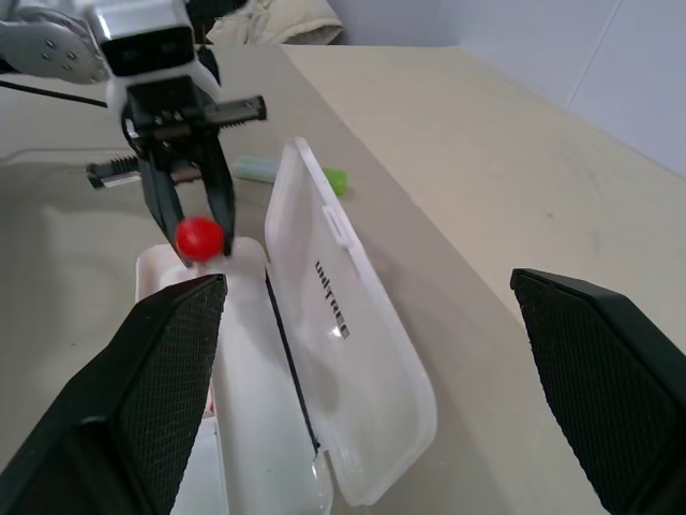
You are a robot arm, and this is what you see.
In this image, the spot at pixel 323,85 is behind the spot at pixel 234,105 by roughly 0.349 m.
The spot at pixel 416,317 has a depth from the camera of 0.302 m.
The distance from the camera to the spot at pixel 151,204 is 0.245 m.
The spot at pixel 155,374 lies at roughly 0.065 m from the camera.
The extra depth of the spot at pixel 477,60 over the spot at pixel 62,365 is 0.527 m.
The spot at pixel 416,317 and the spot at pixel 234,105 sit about 0.184 m from each other.
